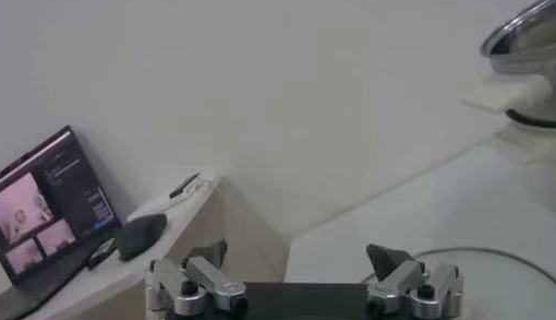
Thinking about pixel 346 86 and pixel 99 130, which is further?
pixel 99 130

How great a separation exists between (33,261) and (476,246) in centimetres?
92.5

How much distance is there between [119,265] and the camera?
1.664 feet

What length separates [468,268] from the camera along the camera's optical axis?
1.394 ft

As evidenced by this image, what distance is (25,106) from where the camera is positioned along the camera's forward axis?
779 mm

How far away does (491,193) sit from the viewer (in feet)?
1.718

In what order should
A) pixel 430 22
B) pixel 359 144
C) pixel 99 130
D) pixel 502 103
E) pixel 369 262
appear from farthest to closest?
pixel 99 130 > pixel 359 144 > pixel 430 22 > pixel 369 262 > pixel 502 103

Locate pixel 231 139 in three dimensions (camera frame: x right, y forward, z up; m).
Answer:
(-0.094, 0.733, 0.042)

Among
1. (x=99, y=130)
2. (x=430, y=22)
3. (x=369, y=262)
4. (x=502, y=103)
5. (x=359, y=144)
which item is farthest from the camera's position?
(x=99, y=130)

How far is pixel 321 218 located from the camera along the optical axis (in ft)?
2.490

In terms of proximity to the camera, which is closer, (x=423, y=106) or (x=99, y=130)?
(x=423, y=106)

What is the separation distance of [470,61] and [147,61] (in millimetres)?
605

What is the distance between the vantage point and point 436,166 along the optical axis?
26.85 inches

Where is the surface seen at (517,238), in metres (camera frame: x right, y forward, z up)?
(0.291, 0.427, -0.095)

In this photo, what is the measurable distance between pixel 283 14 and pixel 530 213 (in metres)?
0.495

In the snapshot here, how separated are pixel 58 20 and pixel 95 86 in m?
0.142

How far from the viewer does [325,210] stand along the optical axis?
0.752 m

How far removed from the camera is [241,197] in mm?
769

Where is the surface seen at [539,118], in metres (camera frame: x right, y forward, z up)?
(0.246, 0.331, 0.039)

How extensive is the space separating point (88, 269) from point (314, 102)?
1.597 feet

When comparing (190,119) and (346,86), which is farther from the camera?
(190,119)

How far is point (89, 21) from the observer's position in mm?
704

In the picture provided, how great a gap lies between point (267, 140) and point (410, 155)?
0.924 feet
